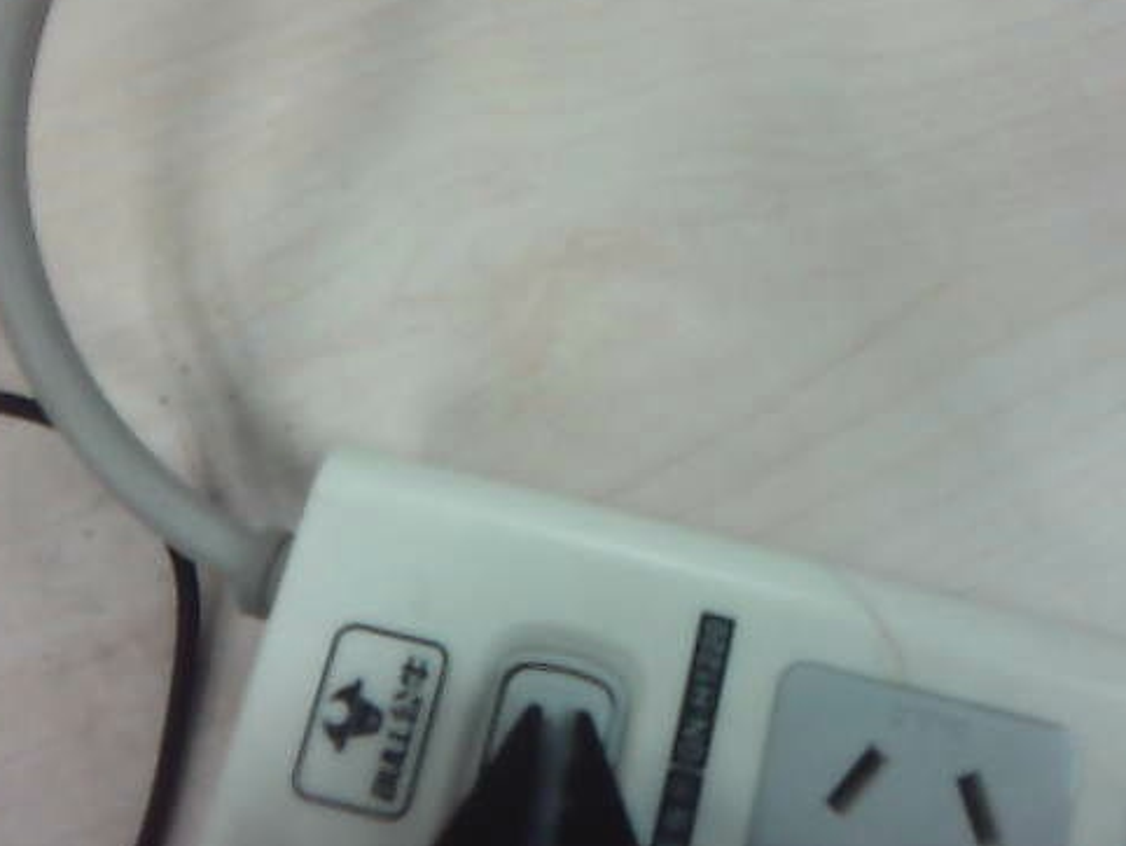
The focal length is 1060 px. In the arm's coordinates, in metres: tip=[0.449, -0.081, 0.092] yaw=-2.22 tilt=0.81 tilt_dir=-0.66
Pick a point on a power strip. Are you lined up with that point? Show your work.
Power strip: pixel (793, 711)
Where the gripper would land, going straight down: (561, 722)
Error right in the picture ≈ 0.023 m
Error up in the picture ≈ 0.001 m
Picture right, in the arm's axes = (cos(yaw), sin(yaw)) = (cos(-2.22), sin(-2.22)) = (-0.605, -0.797)
Picture up, in the arm's axes = (-sin(yaw), cos(yaw)) = (0.797, -0.605)
Move = error right × picture right + error up × picture up = 0.023 × (-0.605, -0.797) + 0.001 × (0.797, -0.605) = (-0.013, -0.019) m
Goal = tip + move = (0.449, -0.081) + (-0.013, -0.019) = (0.436, -0.100) m
Length of the move = √((-0.013)² + (-0.019)²) = 0.023 m
Lined up (within 0.02 m)? 0.023 ≥ 0.02, so no
